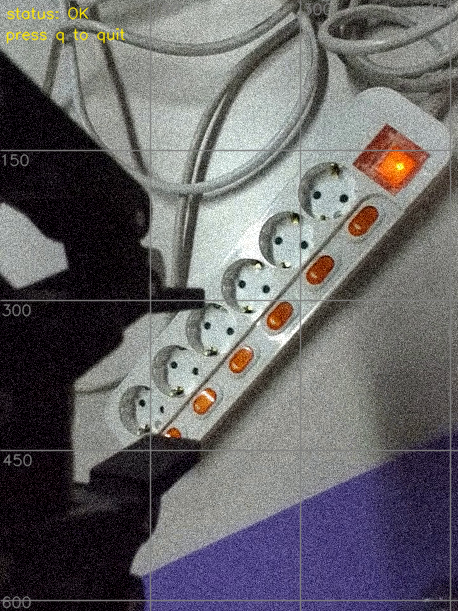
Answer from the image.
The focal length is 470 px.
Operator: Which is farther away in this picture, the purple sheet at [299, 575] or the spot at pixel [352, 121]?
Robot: The purple sheet at [299, 575]
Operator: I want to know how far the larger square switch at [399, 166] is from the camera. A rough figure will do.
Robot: Roughly 29 centimetres
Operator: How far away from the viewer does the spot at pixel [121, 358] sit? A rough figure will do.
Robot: Roughly 40 centimetres
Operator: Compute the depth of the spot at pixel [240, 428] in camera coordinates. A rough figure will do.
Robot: Roughly 37 centimetres
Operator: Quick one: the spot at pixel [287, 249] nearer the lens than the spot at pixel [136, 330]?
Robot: Yep
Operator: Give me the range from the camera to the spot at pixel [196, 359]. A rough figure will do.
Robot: Roughly 35 centimetres
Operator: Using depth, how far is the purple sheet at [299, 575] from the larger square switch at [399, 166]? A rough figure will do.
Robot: Roughly 30 centimetres
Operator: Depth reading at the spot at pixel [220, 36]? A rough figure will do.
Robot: Roughly 37 centimetres
